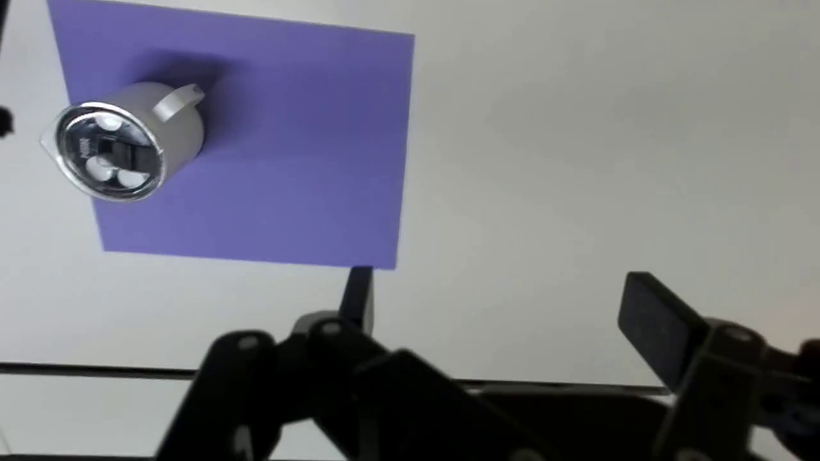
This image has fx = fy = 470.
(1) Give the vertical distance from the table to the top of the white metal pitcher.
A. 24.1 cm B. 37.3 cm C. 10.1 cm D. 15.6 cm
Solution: C. 10.1 cm
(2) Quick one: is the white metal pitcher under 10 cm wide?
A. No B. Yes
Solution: B. Yes
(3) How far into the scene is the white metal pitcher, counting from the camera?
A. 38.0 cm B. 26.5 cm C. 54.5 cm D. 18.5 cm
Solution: A. 38.0 cm
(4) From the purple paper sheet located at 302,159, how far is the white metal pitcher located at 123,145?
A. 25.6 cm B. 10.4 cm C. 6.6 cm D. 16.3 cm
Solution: D. 16.3 cm
